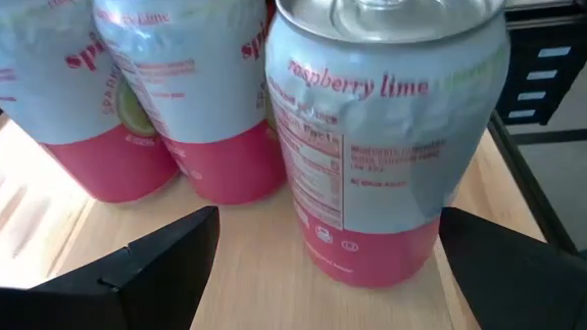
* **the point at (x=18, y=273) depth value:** 13.8 in.
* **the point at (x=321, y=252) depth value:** 5.7 in.
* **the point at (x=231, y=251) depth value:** 6.8 in.
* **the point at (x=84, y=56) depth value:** 5.4 in.
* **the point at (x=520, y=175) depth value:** 13.8 in.
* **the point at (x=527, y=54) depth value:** 20.5 in.
